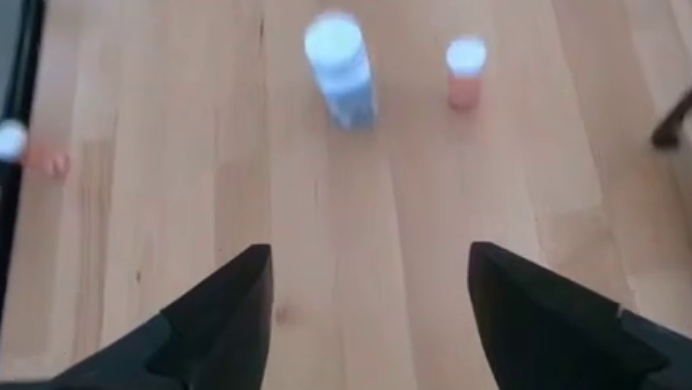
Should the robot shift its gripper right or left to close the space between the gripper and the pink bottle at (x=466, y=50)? right
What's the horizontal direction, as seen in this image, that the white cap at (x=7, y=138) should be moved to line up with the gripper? right
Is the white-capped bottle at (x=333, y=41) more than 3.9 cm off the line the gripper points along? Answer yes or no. no
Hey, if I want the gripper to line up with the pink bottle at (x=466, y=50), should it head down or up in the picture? up
